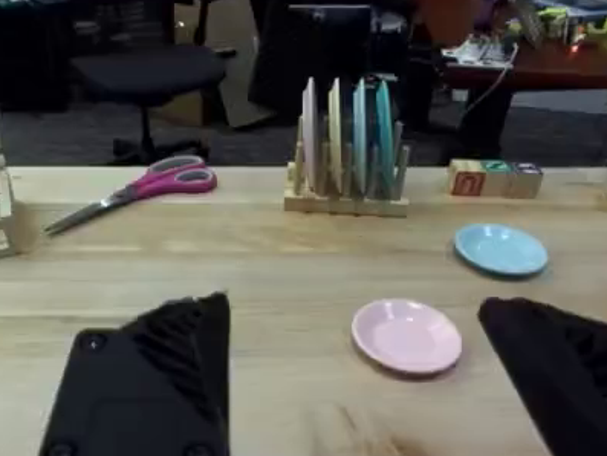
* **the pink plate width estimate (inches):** 3
